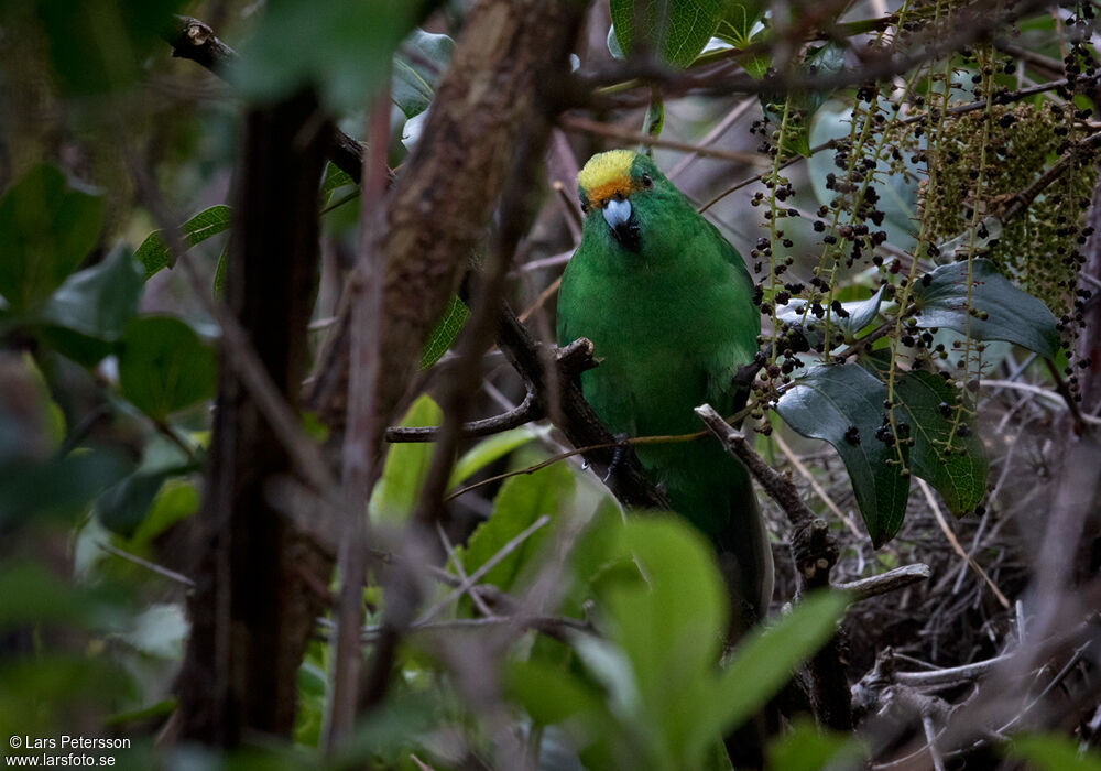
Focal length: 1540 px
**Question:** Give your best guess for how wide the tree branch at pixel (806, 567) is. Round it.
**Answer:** About 0.02 m.

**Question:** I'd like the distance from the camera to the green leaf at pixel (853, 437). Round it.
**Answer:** About 0.69 m.

